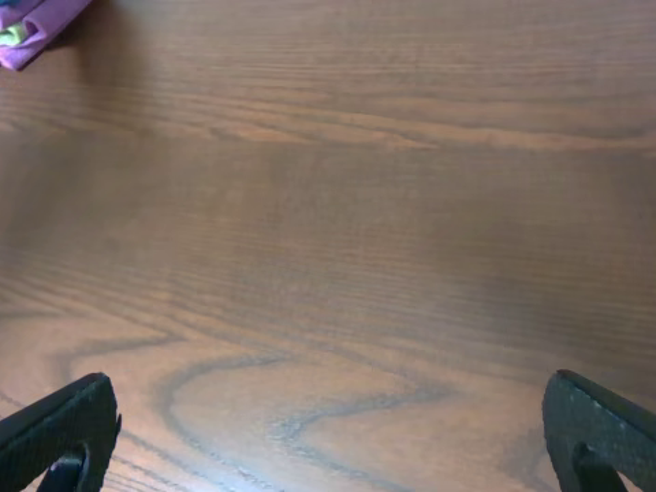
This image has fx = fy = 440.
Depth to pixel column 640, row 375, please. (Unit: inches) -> about 10.0 inches
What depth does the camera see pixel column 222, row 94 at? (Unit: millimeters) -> about 428 millimeters
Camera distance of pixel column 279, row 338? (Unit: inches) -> about 12.3 inches
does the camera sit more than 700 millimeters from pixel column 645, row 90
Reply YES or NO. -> NO
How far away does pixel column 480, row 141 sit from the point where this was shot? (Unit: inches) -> about 13.4 inches
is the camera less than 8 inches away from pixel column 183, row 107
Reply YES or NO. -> NO
